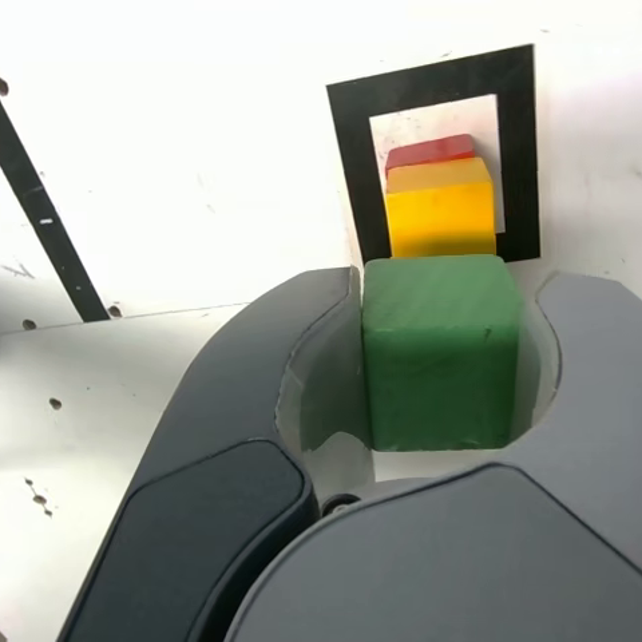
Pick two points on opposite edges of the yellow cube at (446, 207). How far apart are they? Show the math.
Physical size ≈ 3.9 cm
Opposite edges: (386, 210), (492, 205)
Size in pixels = √((492 − 386)² + (210 − 205)²) = 106 px
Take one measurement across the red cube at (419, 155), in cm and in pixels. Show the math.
Physical size ≈ 4.2 cm
Opposite edges: (386, 164), (474, 142)
Size in pixels = √((474 − 386)² + (164 − 142)²) = 91 px
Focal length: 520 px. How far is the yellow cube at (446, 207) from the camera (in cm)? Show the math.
Depth = focal length × physical size / size in pixels = 520 × 3.9 / 106 = 19.1 cm
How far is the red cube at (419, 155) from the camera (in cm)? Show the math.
Depth = focal length × physical size / size in pixels = 520 × 4.2 / 91 = 24.0 cm
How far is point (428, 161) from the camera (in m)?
0.234
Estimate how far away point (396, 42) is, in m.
0.240
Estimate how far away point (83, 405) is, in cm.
37.5
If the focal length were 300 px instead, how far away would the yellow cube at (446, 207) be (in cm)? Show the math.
Depth = focal length × physical size / size in pixels = 300 × 3.9 / 106 = 11.0 cm
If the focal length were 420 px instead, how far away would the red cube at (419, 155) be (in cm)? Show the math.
Depth = focal length × physical size / size in pixels = 420 × 4.2 / 91 = 19.4 cm
